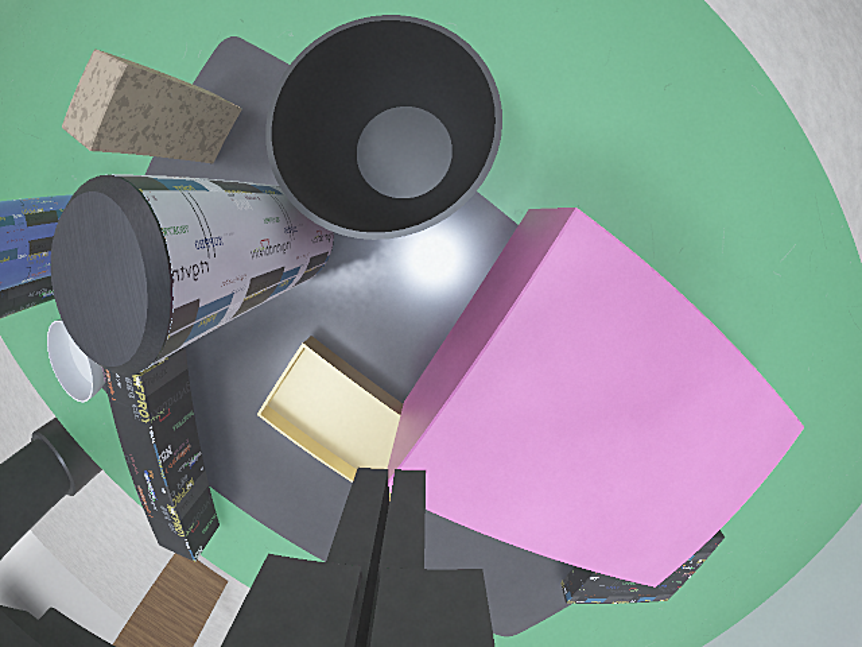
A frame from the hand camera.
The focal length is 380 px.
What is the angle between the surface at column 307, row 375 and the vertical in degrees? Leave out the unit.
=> 90
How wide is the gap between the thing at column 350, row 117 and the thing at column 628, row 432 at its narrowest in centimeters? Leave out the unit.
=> 3
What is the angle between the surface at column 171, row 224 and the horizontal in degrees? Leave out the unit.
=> 90
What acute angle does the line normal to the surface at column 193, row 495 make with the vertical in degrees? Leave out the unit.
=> 90
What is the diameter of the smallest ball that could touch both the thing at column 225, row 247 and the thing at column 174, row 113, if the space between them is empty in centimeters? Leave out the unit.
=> 4
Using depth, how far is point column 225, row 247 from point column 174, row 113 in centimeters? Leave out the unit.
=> 10
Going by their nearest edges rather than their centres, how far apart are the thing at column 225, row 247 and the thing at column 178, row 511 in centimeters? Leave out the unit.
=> 9
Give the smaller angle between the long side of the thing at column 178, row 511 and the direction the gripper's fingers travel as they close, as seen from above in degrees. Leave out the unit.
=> 84
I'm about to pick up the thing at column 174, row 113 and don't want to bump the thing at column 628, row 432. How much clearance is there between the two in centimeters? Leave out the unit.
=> 17
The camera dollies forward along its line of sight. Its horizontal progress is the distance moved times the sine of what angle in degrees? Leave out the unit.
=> 17
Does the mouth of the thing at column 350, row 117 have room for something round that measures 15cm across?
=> Nope.
